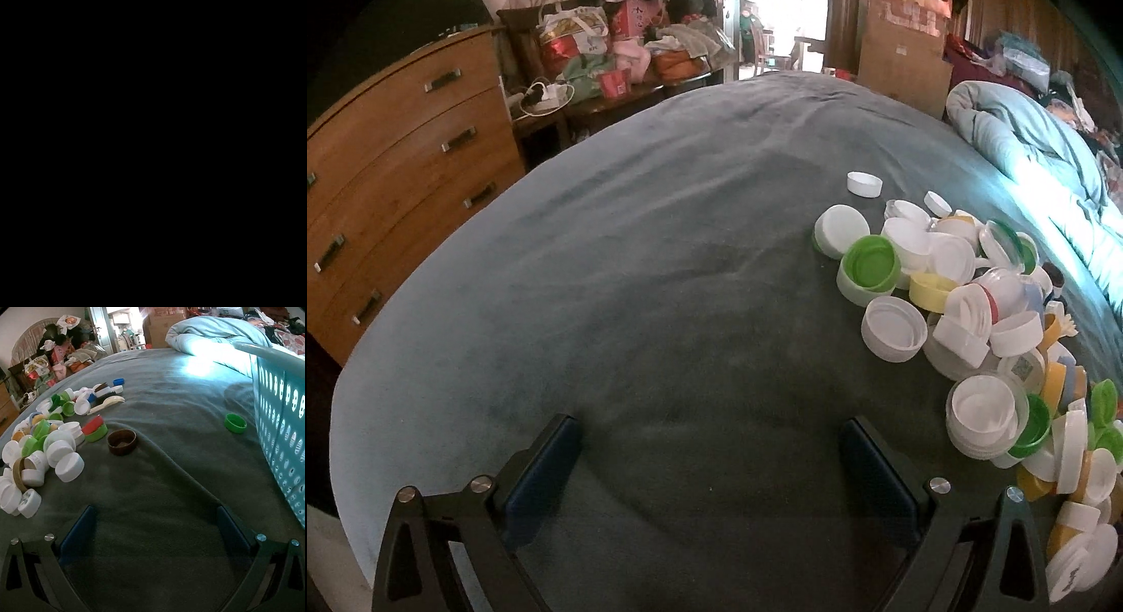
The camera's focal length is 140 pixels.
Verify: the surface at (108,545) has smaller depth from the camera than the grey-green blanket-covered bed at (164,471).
Yes
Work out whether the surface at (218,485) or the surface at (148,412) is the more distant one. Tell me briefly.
The surface at (148,412), by depth.
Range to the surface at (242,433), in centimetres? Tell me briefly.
15.1 cm.
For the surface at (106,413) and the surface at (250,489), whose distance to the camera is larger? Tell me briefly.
The surface at (106,413).
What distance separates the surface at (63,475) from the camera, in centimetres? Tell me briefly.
Roughly 12.1 cm from the viewpoint.
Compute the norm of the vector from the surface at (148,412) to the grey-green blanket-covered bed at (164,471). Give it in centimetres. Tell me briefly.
I'd say 11.0 cm.
